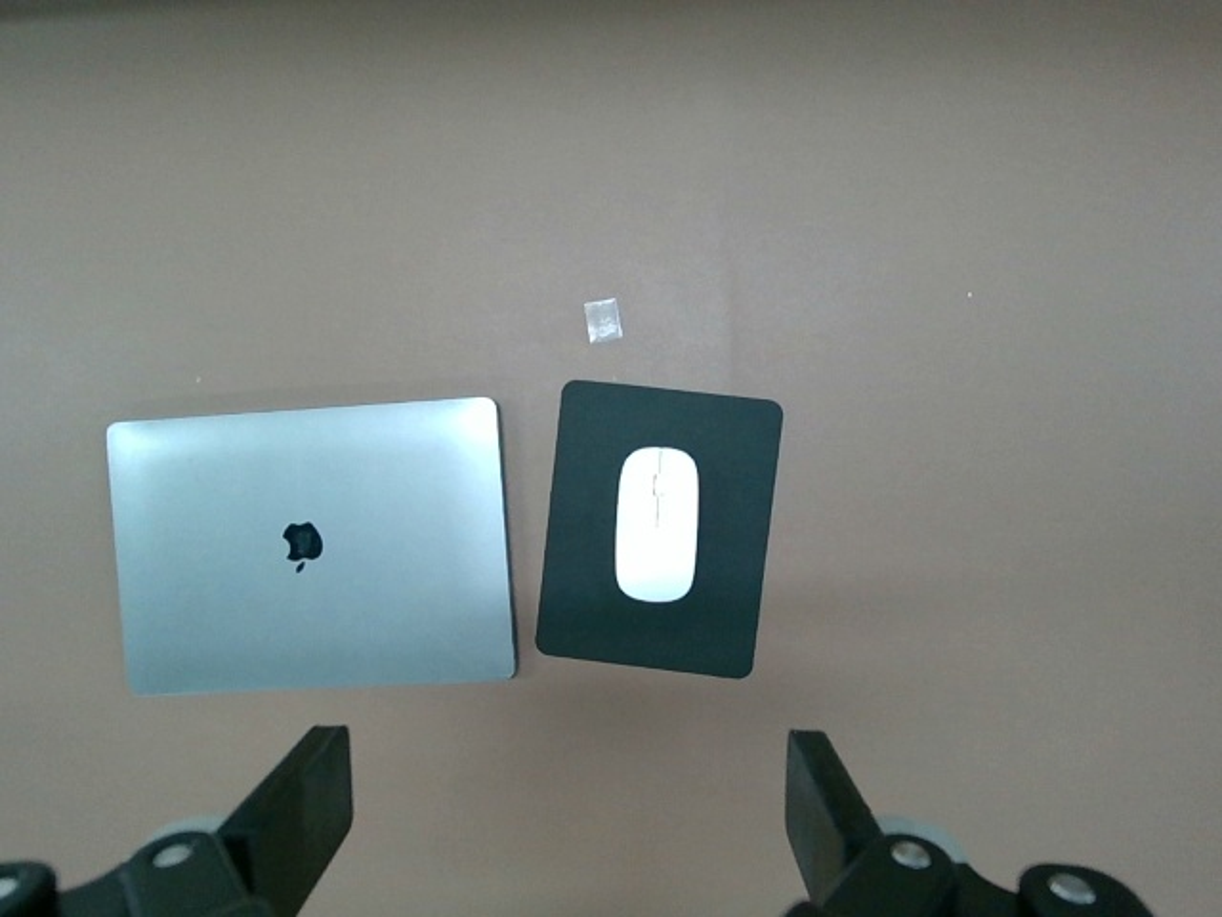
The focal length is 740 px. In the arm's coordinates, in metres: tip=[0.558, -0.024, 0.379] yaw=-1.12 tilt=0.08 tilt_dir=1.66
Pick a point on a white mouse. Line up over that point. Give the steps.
White mouse: pixel (659, 482)
Where the gripper would land: (640, 520)
Gap right in the image: about 0.014 m
Gap up in the image: about 0.027 m
Image right, in the arm's axes = (cos(yaw), sin(yaw)) = (cos(-1.12), sin(-1.12)) = (0.436, -0.900)
Image up, in the arm's axes = (-sin(yaw), cos(yaw)) = (0.900, 0.436)
Move = gap right * image right + gap up * image up = 0.014 * (0.436, -0.900) + 0.027 * (0.900, 0.436) = (0.030, -0.001) m
Goal = tip + move = (0.558, -0.024) + (0.030, -0.001) = (0.588, -0.025) m
Distance to move = sqrt(0.030^2 + (-0.001)^2) = 0.030 m
Lined up to begin with (within 0.02 m)? 0.030 >= 0.02, so no
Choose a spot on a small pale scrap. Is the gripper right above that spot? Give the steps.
Small pale scrap: pixel (604, 329)
Where the gripper would land: (640, 520)
Gap right in the image: about -0.024 m
Gap up in the image: about 0.141 m
Image right, in the arm's axes = (cos(yaw), sin(yaw)) = (cos(-1.12), sin(-1.12)) = (0.436, -0.900)
Image up, in the arm's axes = (-sin(yaw), cos(yaw)) = (0.900, 0.436)
Move = gap right * image right + gap up * image up = -0.024 * (0.436, -0.900) + 0.141 * (0.900, 0.436) = (0.116, 0.083) m
Goal = tip + move = (0.558, -0.024) + (0.116, 0.083) = (0.674, 0.059) m
Distance to move = sqrt(0.116^2 + 0.083^2) = 0.143 m
Lined up (within 0.02 m)? 0.143 >= 0.02, so no
